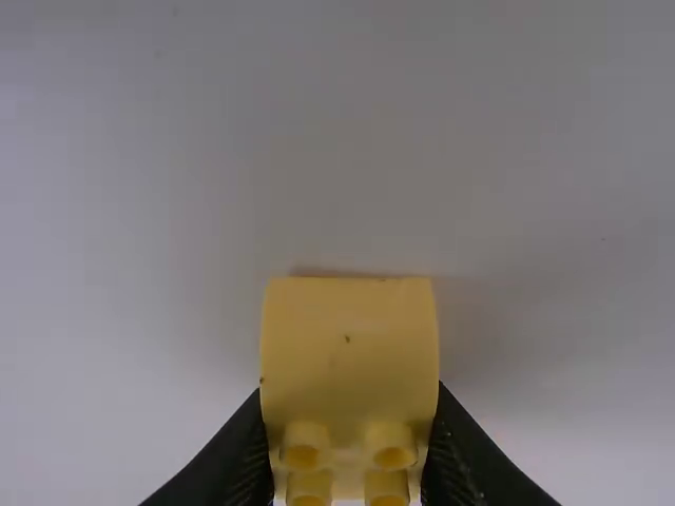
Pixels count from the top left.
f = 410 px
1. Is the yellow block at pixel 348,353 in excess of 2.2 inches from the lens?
yes
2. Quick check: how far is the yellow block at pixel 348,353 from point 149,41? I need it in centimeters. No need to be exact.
~6 centimeters
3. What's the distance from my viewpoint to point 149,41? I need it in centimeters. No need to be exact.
~6 centimeters
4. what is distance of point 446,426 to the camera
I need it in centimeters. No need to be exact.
~7 centimeters
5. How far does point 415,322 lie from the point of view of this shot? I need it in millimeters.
~76 millimeters
